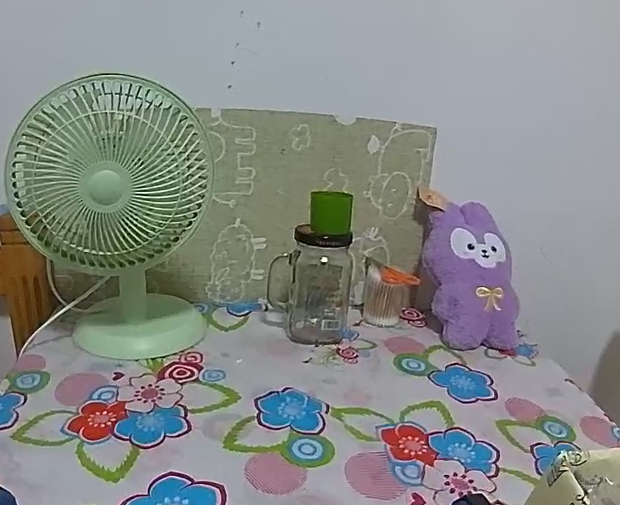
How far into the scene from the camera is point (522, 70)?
74.0 cm

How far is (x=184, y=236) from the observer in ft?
1.767

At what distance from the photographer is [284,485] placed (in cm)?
38.4

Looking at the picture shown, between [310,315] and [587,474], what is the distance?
40.0cm

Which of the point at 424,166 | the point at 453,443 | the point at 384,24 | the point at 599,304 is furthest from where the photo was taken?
the point at 599,304

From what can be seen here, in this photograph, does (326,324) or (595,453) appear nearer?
(595,453)

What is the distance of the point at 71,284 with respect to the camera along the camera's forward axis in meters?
0.711

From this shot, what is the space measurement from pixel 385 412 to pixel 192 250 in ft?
1.243

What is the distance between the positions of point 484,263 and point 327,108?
30.4 cm

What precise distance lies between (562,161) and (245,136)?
1.717 feet

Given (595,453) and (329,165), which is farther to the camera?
(329,165)

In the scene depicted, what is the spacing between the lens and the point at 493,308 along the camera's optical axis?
0.668 meters

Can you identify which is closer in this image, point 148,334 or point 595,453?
point 595,453

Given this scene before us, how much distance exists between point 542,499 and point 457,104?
1.950 ft

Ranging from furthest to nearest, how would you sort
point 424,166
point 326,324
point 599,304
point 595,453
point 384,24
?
point 599,304
point 424,166
point 384,24
point 326,324
point 595,453

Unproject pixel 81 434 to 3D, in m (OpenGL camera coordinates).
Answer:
(-0.208, -0.163, -0.413)

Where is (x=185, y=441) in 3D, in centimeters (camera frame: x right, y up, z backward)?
(-11.0, -16.8, -42.6)

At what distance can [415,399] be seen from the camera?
533 millimetres

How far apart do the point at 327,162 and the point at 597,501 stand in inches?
22.02

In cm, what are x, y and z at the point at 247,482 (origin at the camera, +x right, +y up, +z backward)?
(-4.8, -18.3, -38.1)

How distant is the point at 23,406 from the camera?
0.443 metres

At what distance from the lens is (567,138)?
2.560ft

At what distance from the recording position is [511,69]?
736mm
